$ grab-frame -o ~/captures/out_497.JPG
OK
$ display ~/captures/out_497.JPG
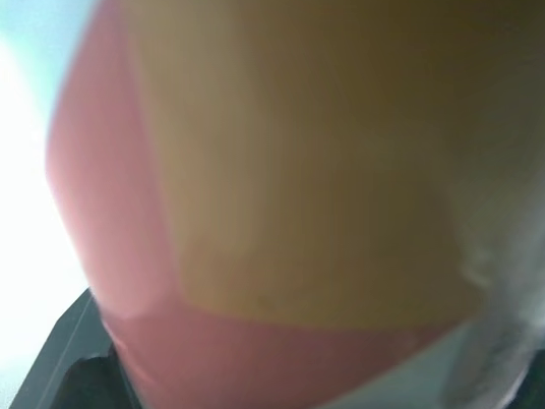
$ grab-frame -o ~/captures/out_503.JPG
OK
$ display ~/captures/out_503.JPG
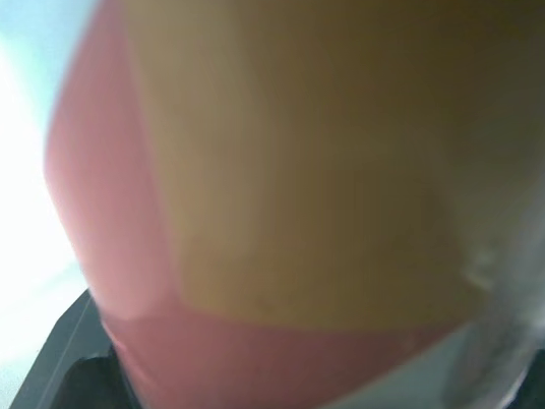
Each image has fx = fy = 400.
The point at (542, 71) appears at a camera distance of 4 cm.
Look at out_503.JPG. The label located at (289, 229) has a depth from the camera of 5 cm.
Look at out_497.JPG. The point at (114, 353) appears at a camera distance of 6 cm.
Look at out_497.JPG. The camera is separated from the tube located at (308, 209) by 5 cm.
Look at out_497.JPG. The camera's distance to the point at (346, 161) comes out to 4 cm.
